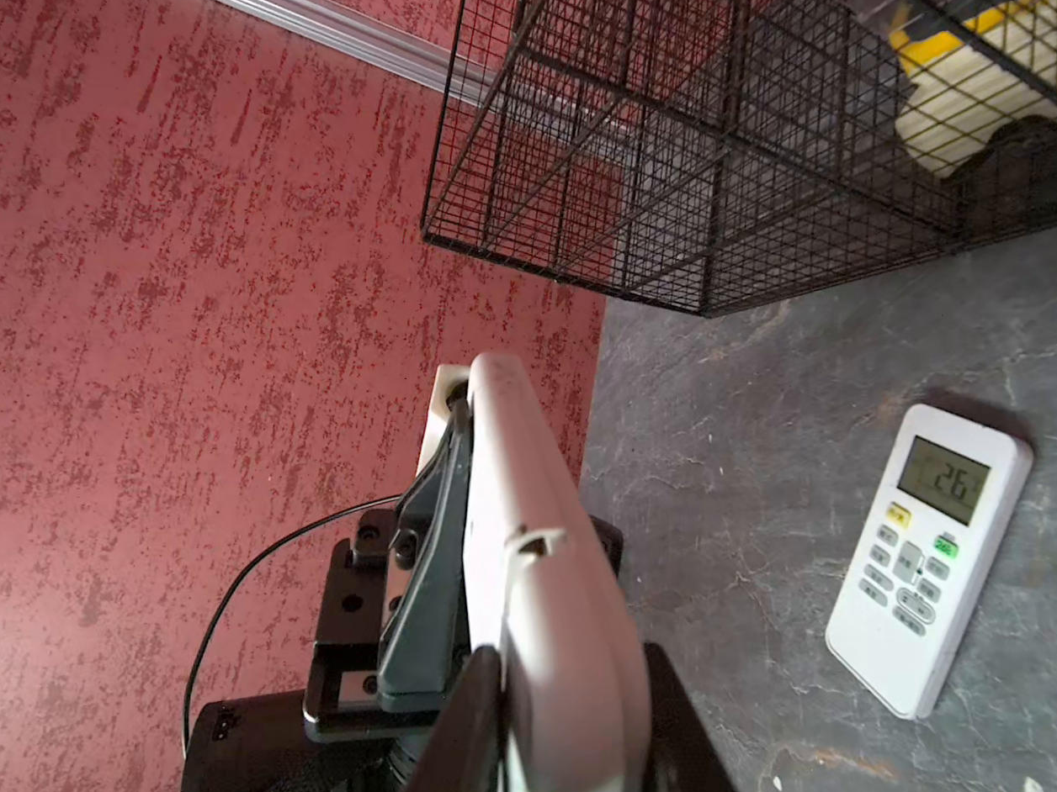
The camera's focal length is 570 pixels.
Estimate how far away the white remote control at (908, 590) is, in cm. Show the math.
Actual size ≈ 12.9 cm
Edges: (869, 688), (975, 423)
Size in the image = √((975 − 869)² + (688 − 423)²) = 285 px
Distance = focal length × actual size ÷ size in the image = 570 × 12.9 ÷ 285 = 25.8 cm
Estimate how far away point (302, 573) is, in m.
0.60
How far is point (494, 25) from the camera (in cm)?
63.7
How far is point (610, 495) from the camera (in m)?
0.59
